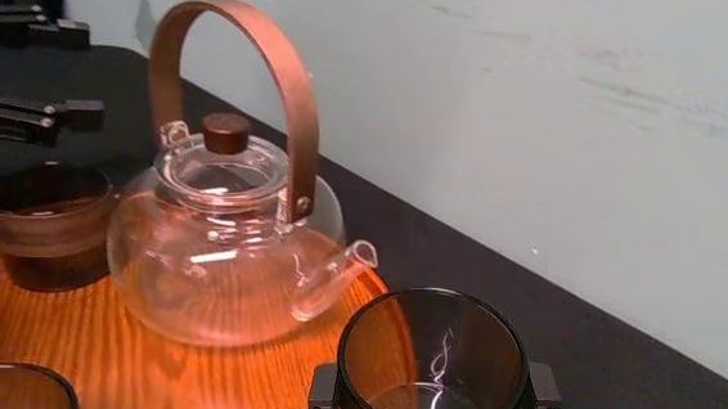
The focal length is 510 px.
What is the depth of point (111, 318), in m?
0.314
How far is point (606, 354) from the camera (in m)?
0.358
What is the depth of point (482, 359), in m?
0.199
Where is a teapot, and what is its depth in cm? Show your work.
Location: (227, 252)
Edges: (155, 35), (272, 339)
Size in the image = √((272 − 155)² + (339 − 35)²) = 326 px
True size ≈ 18.8 cm
Distance from the camera = focal length × true size ÷ size in the image = 510 × 18.8 ÷ 326 = 29.4 cm
